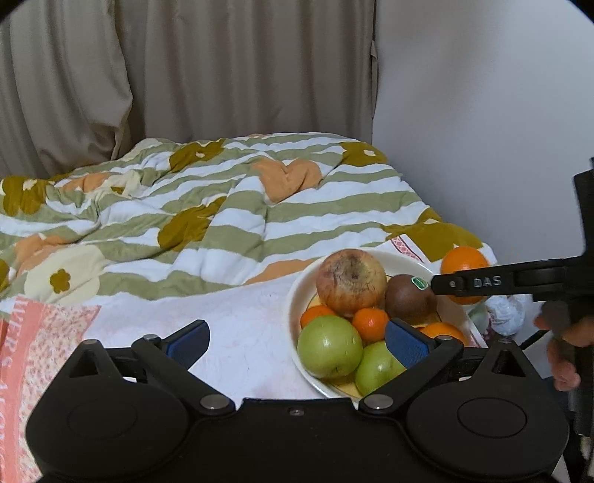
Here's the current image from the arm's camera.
Query: Which is further off, the striped flowered quilt located at 222,208 or the kiwi located at 405,304? Reply in plain English.
Result: Of the striped flowered quilt located at 222,208 and the kiwi located at 405,304, the one farther from the camera is the striped flowered quilt.
Query: How about the big russet apple located at 350,282, does it exceed 20 cm across?
Result: no
Query: How far away does the cream plate located at 297,298 sit from the point where this was shot, in centimeters? Reply in plain English.
Result: The distance from the camera to the cream plate located at 297,298 is 28.8 cm.
